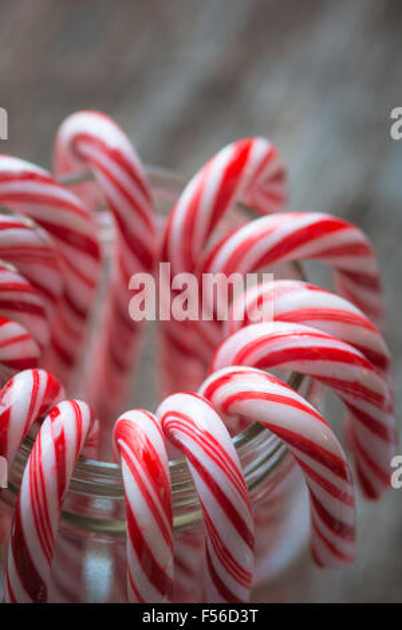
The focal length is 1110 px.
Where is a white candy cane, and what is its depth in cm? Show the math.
Pixel: (130, 248)
Opposite edges: (103, 114), (119, 409)
Size in pixels = √((119 - 103)² + (409 - 114)²) = 295 px
Actual size ≈ 7.5 cm
Distance from the camera = focal length × actual size / size in pixels = 1110 × 7.5 / 295 = 28.2 cm
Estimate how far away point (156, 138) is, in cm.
36.8
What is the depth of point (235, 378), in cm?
23.8
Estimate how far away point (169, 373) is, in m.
0.30
